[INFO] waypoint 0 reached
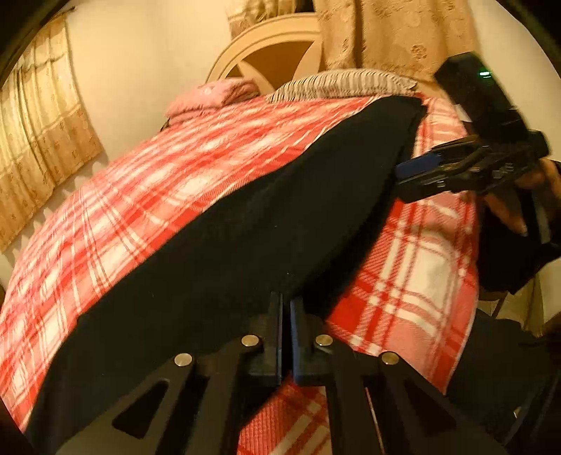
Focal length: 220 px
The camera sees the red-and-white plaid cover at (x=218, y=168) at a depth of 35 centimetres.
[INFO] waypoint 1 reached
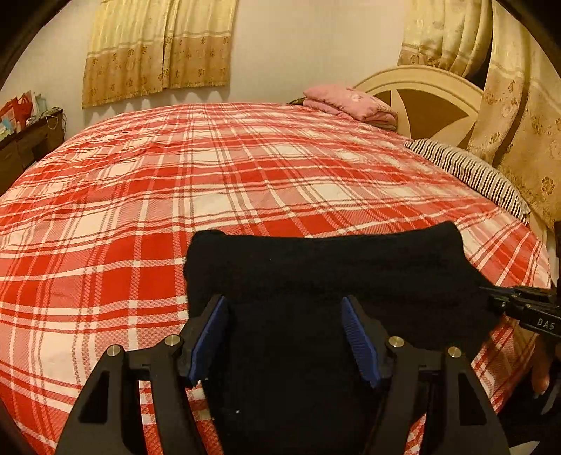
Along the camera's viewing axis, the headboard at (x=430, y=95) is 84 centimetres out.
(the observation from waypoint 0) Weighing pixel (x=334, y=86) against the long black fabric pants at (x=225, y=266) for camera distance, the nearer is the long black fabric pants at (x=225, y=266).
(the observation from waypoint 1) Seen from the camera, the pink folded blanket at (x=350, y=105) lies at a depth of 102 centimetres.
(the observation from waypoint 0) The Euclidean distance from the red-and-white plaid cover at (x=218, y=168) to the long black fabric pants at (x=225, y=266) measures 25 centimetres.
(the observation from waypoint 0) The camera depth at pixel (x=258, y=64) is 108 centimetres.
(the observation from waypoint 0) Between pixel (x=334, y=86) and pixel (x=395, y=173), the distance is 72 centimetres.
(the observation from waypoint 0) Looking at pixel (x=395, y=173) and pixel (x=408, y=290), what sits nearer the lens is pixel (x=408, y=290).
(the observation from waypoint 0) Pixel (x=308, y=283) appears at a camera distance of 13 centimetres.
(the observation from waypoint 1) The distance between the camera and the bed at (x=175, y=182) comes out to 27 centimetres.
